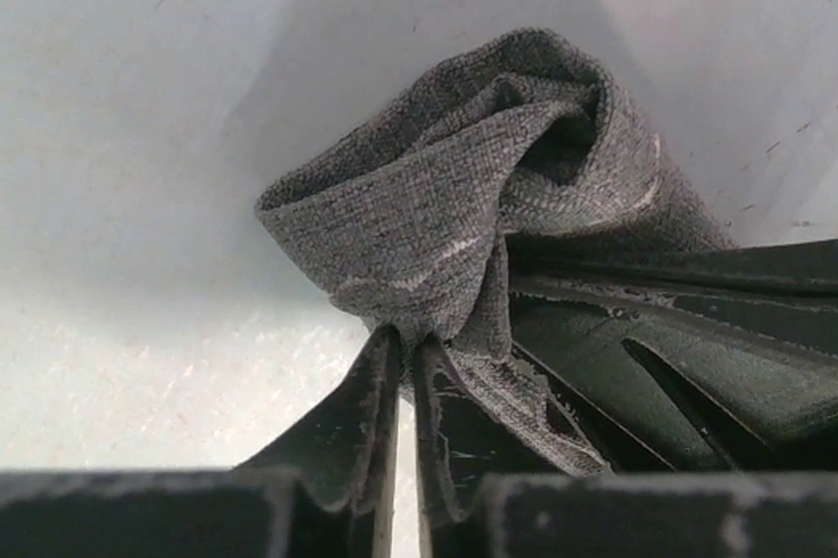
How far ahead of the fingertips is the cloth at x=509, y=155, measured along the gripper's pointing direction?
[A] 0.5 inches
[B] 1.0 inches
[A] 0.5 inches
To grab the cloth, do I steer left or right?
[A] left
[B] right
[B] right
